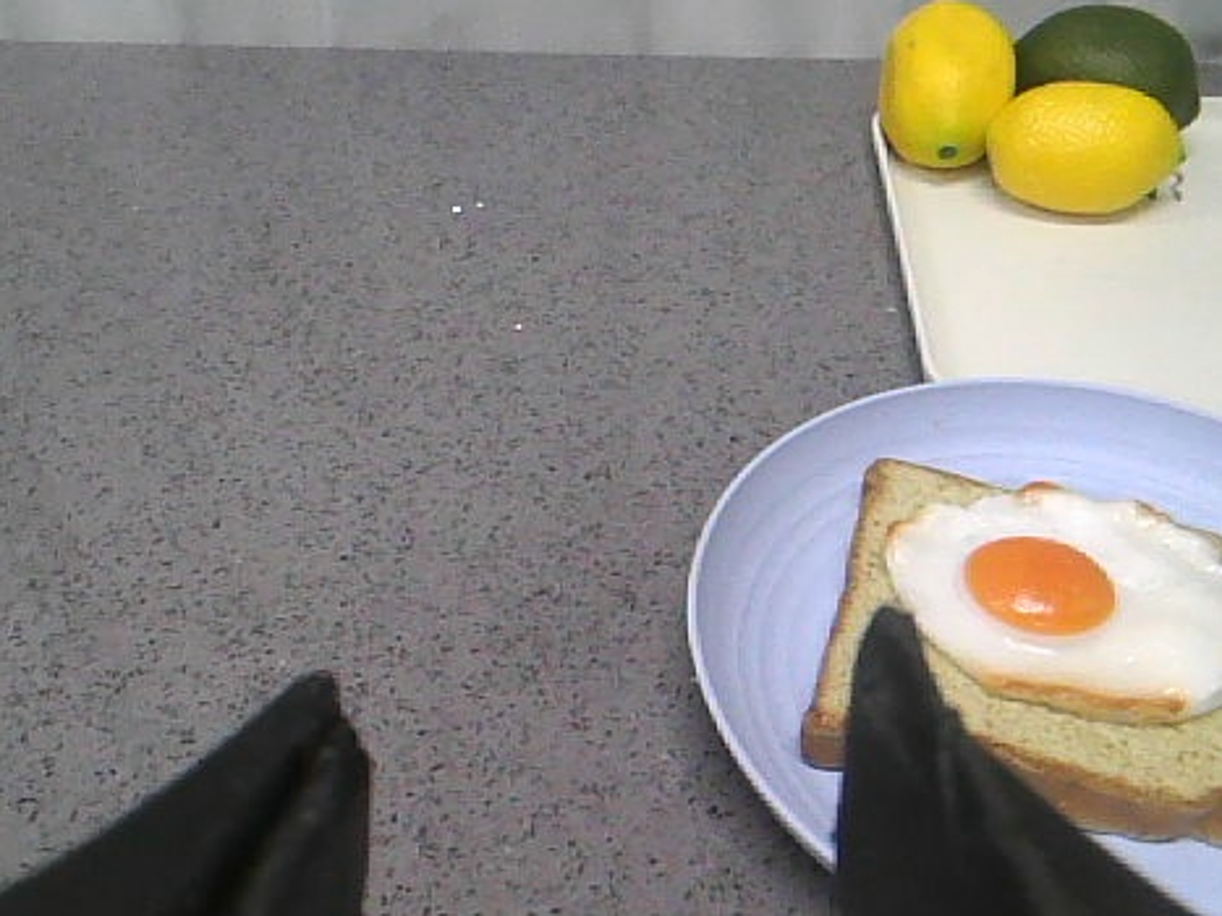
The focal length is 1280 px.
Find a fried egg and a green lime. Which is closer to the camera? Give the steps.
Fried egg: at (1082, 605), depth ≈ 34.8 cm
Green lime: at (1129, 45), depth ≈ 56.3 cm
Comparison: 34.8 < 56.3
Closer: fried egg
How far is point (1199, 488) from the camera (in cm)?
42.3
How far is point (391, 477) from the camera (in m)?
0.447
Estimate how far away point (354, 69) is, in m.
0.707
